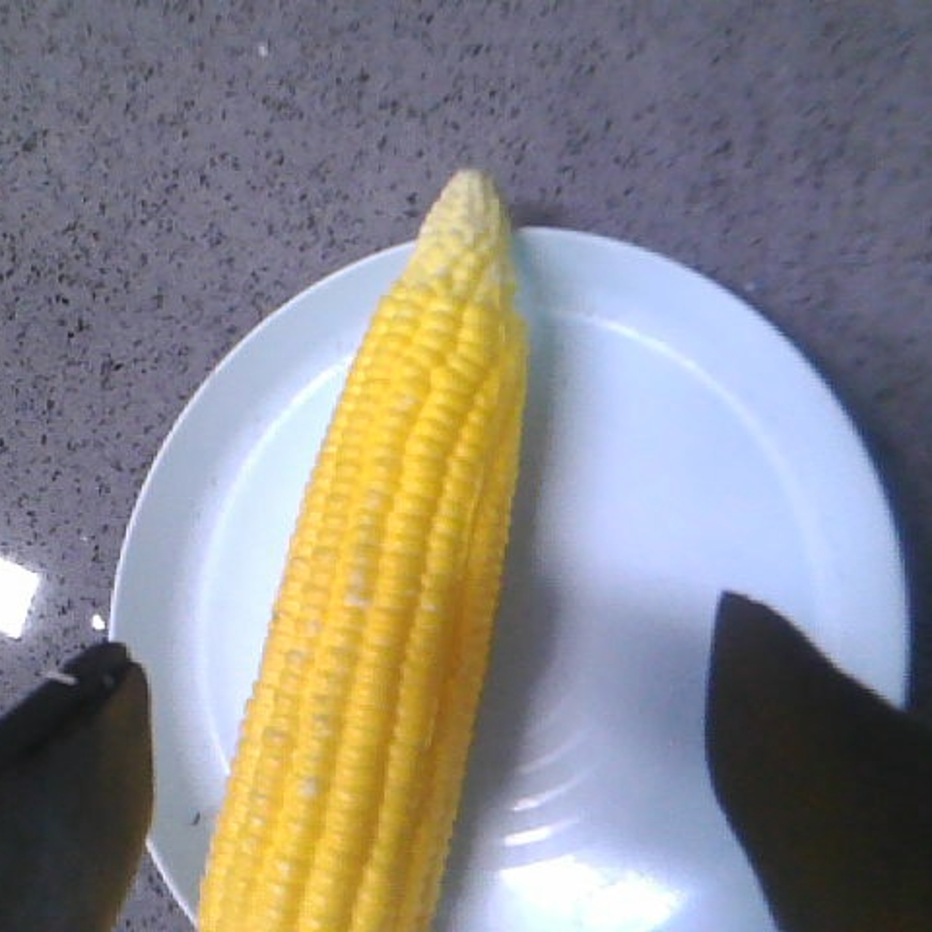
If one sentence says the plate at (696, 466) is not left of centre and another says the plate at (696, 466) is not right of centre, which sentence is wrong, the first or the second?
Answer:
The second.
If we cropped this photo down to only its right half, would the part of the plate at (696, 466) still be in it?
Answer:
Yes.
